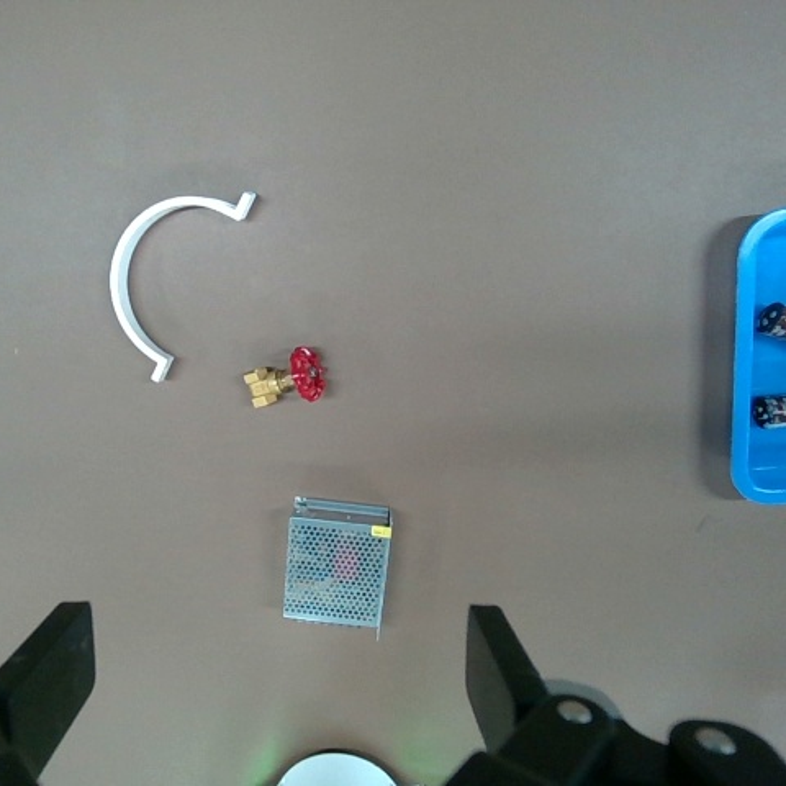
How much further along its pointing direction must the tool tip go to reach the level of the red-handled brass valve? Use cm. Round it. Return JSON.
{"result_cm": 42}

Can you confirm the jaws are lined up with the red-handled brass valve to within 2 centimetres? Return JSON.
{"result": false}

